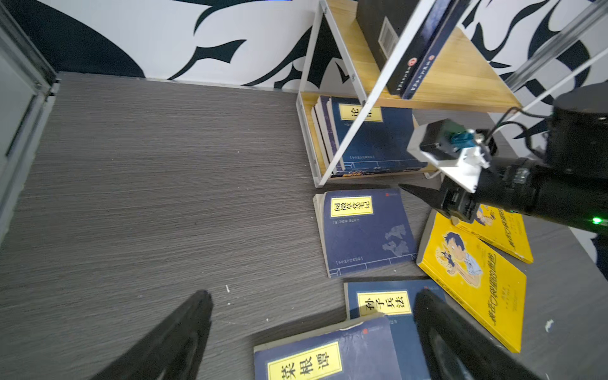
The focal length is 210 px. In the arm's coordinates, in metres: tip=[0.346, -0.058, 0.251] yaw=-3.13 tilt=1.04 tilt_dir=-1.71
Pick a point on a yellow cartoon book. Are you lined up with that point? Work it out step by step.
Yellow cartoon book: at (473, 273)
Where the gripper would land if lowered straight down: (265, 317)
Error right in the image ≈ 0.368 m
Error up in the image ≈ 0.063 m
Image right, in the arm's axes = (cos(yaw), sin(yaw)) = (cos(-3.13), sin(-3.13)) = (-1.000, -0.012)
Image up, in the arm's axes = (-sin(yaw), cos(yaw)) = (0.012, -1.000)
Move = error right × image right + error up × image up = 0.368 × (-1.000, -0.012) + 0.063 × (0.012, -1.000) = (-0.367, -0.067) m
New position = tip + move = (0.346, -0.058) + (-0.367, -0.067) = (-0.021, -0.125) m
Length of the move = √((-0.367)² + (-0.067)²) = 0.373 m
Lined up (within 0.02 m)? 0.373 ≥ 0.02, so no
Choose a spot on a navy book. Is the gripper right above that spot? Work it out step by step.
Navy book: at (347, 350)
Where the gripper would land if lowered straight down: (265, 317)
Error right in the image ≈ 0.106 m
Error up in the image ≈ -0.034 m
Image right, in the arm's axes = (cos(yaw), sin(yaw)) = (cos(-3.13), sin(-3.13)) = (-1.000, -0.012)
Image up, in the arm's axes = (-sin(yaw), cos(yaw)) = (0.012, -1.000)
Move = error right × image right + error up × image up = 0.106 × (-1.000, -0.012) + (-0.034) × (0.012, -1.000) = (-0.106, 0.033) m
New position = tip + move = (0.346, -0.058) + (-0.106, 0.033) = (0.240, -0.025) m
Length of the move = √((-0.106)² + 0.033²) = 0.111 m
Lined up (within 0.02 m)? 0.111 ≥ 0.02, so no
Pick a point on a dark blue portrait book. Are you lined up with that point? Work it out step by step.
Dark blue portrait book: at (362, 218)
Where the gripper would land if lowered straight down: (265, 317)
Error right in the image ≈ 0.154 m
Error up in the image ≈ 0.143 m
Image right, in the arm's axes = (cos(yaw), sin(yaw)) = (cos(-3.13), sin(-3.13)) = (-1.000, -0.012)
Image up, in the arm's axes = (-sin(yaw), cos(yaw)) = (0.012, -1.000)
Move = error right × image right + error up × image up = 0.154 × (-1.000, -0.012) + 0.143 × (0.012, -1.000) = (-0.152, -0.145) m
New position = tip + move = (0.346, -0.058) + (-0.152, -0.145) = (0.194, -0.203) m
Length of the move = √((-0.152)² + (-0.145)²) = 0.210 m
Lined up (within 0.02 m)? 0.210 ≥ 0.02, so no
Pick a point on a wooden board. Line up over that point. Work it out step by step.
Wooden board: at (461, 85)
Where the gripper would land if lowered straight down: (265, 317)
Error right in the image ≈ 0.229 m
Error up in the image ≈ 0.261 m
Image right, in the arm's axes = (cos(yaw), sin(yaw)) = (cos(-3.13), sin(-3.13)) = (-1.000, -0.012)
Image up, in the arm's axes = (-sin(yaw), cos(yaw)) = (0.012, -1.000)
Move = error right × image right + error up × image up = 0.229 × (-1.000, -0.012) + 0.261 × (0.012, -1.000) = (-0.226, -0.264) m
New position = tip + move = (0.346, -0.058) + (-0.226, -0.264) = (0.120, -0.322) m
Length of the move = √((-0.226)² + (-0.264)²) = 0.348 m
Lined up before moving (within 0.02 m)? 0.348 ≥ 0.02, so no
